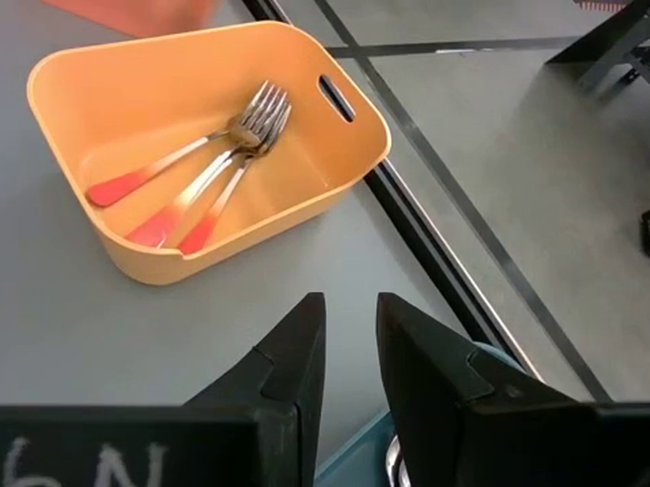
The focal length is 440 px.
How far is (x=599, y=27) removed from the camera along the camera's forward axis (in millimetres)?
2416

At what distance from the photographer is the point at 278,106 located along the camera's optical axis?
367 millimetres

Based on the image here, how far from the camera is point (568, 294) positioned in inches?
66.87

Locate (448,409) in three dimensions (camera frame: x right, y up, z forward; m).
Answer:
(0.019, -0.026, 0.069)

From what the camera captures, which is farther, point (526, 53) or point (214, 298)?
point (526, 53)

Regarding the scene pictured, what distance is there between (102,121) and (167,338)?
0.511 ft

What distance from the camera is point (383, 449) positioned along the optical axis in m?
0.28

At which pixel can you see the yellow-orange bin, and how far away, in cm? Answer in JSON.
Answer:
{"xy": [92, 81], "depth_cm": 27.3}

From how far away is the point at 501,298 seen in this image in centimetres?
157.1

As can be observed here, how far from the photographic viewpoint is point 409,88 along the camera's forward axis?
78.50 inches

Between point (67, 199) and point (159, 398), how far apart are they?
0.483 feet

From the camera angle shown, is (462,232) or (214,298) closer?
(214,298)

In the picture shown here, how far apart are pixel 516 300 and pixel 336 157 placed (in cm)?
142.8

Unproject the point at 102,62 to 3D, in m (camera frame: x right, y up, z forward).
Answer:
(-0.138, 0.112, 0.268)

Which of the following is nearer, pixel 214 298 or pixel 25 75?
pixel 214 298

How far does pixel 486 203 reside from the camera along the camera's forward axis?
178.8 centimetres

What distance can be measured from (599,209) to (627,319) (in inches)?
21.85

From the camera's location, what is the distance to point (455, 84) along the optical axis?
2136mm
